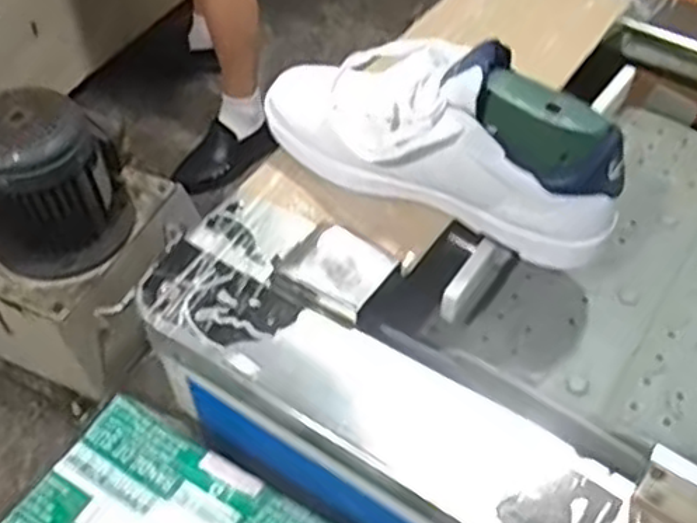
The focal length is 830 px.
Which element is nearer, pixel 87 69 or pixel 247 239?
pixel 247 239

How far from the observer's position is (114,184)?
50.62 inches

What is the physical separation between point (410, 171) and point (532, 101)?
10.0 cm

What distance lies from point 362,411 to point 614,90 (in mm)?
387

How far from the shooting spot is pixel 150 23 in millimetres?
1871

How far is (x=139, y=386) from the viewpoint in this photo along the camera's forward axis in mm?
1476

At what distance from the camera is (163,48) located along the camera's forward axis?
1.871 m

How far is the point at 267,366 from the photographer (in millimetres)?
577

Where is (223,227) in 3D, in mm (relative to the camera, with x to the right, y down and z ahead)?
(-95, -26, 641)

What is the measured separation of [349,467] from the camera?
1.838 ft

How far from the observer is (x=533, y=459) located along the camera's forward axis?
1.662ft

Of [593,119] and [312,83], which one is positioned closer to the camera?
[593,119]

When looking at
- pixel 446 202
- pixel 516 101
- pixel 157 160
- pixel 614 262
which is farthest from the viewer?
pixel 157 160

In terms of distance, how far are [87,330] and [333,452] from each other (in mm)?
832

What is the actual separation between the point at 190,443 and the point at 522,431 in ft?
0.795

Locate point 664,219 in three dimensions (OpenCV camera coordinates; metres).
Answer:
(0.278, -0.037, 0.718)

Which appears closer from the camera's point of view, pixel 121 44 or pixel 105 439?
pixel 105 439

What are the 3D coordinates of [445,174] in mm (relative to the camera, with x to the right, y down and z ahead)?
(69, -62, 586)

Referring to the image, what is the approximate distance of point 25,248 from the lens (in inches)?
51.21

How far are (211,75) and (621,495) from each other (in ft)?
5.092

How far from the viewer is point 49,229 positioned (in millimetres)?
1272

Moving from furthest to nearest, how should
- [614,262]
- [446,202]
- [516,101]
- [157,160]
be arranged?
[157,160] > [614,262] > [446,202] > [516,101]

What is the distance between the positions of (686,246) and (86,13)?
1463 millimetres
